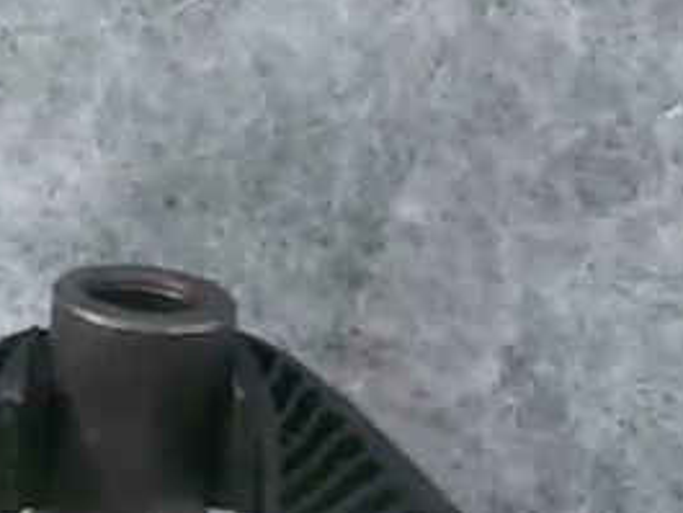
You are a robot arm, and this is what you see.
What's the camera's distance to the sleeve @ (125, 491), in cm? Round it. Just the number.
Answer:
12
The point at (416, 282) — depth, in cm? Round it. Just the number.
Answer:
15
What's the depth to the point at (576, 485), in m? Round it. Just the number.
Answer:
0.16
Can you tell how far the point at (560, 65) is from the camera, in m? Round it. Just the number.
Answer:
0.15
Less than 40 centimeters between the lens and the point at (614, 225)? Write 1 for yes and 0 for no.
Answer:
1
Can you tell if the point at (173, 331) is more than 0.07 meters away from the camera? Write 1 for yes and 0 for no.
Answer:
1
